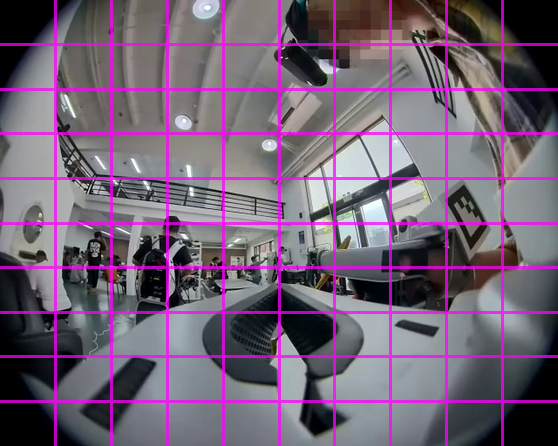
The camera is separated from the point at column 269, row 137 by 469 cm.
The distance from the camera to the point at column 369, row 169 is 291 cm.
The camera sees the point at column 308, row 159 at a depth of 447 cm.
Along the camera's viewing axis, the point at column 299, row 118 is 343 cm out.
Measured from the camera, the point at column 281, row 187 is 578 cm away.
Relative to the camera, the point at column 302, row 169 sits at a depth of 474 cm.
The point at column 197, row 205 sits 413 cm from the camera.
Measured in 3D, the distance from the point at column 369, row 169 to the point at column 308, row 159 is 221 cm.
